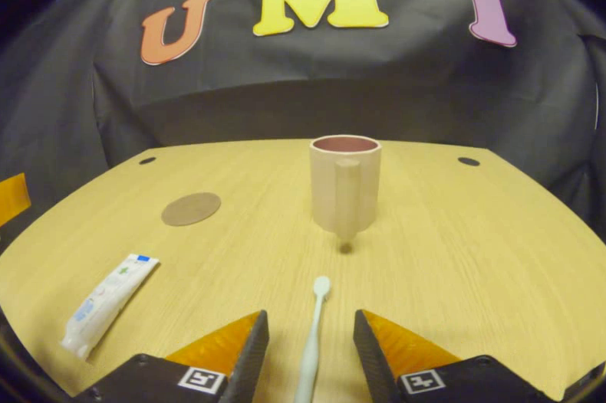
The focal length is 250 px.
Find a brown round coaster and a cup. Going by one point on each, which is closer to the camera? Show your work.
Brown round coaster: pixel (192, 207), depth ≈ 33.9 cm
Cup: pixel (346, 155), depth ≈ 22.2 cm
Comparison: 22.2 < 33.9
Closer to the camera: cup
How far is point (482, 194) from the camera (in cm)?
35.3
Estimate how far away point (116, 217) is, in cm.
32.4
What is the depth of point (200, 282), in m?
0.208
